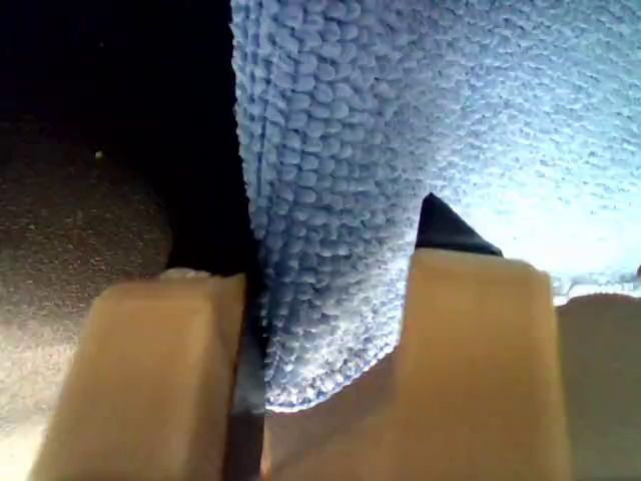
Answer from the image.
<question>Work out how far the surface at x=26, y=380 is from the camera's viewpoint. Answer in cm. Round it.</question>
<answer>The estimated depth of the surface at x=26, y=380 from the camera is 16 centimetres.</answer>
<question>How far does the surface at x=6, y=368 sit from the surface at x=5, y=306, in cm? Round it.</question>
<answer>A straight line from the surface at x=5, y=306 to the surface at x=6, y=368 would be 2 centimetres long.</answer>
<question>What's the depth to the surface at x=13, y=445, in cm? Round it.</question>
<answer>Seen from the camera, the surface at x=13, y=445 lies at a depth of 17 centimetres.</answer>
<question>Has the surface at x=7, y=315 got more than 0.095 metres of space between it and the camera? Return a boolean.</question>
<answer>True</answer>
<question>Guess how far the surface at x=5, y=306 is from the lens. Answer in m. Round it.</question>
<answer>The estimated depth of the surface at x=5, y=306 from the camera is 0.14 metres.</answer>
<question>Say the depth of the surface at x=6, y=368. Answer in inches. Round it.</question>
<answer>The surface at x=6, y=368 appears at a camera distance of 6 inches.</answer>
